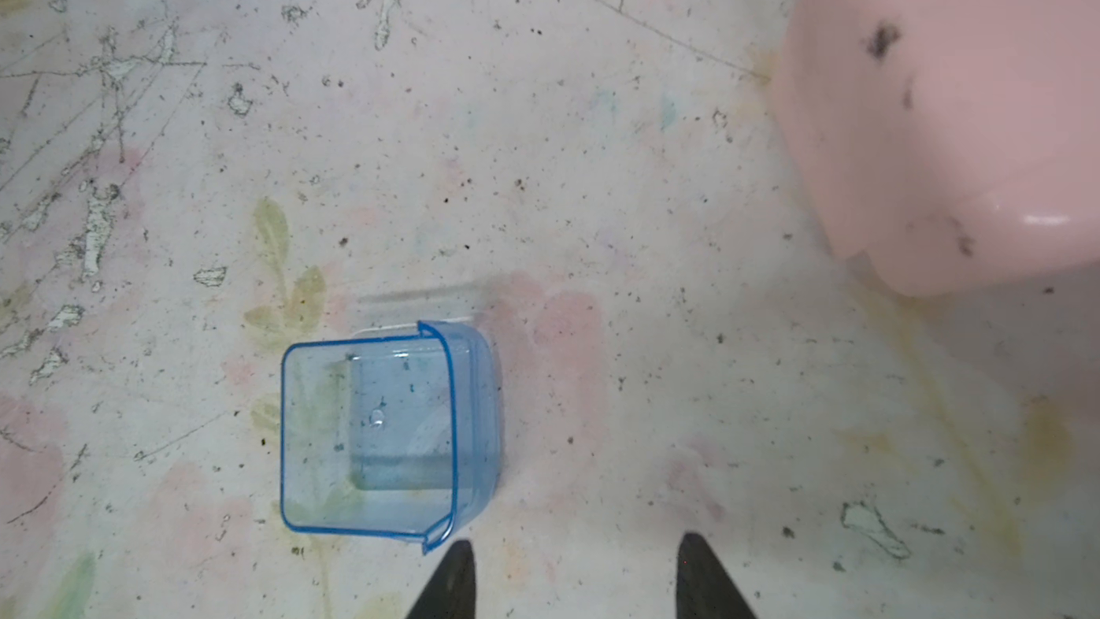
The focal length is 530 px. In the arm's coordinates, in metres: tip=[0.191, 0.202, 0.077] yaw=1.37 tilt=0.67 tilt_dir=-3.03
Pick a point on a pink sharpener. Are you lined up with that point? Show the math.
Pink sharpener: pixel (1047, 49)
Spot straight below the gripper: (624, 487)
Offset right in the image ≈ 0.072 m
Offset up in the image ≈ 0.076 m
Image right, in the arm's axes = (cos(yaw), sin(yaw)) = (cos(1.37), sin(1.37)) = (0.199, 0.980)
Image up, in the arm's axes = (-sin(yaw), cos(yaw)) = (-0.980, 0.199)
Move = offset right * image right + offset up * image up = 0.072 * (0.199, 0.980) + 0.076 * (-0.980, 0.199) = (-0.060, 0.086) m
Goal = tip + move = (0.191, 0.202) + (-0.060, 0.086) = (0.131, 0.288) m
Distance to move = sqrt((-0.060)^2 + 0.086^2) = 0.105 m
Lined up (within 0.02 m)? 0.105 >= 0.02, so no
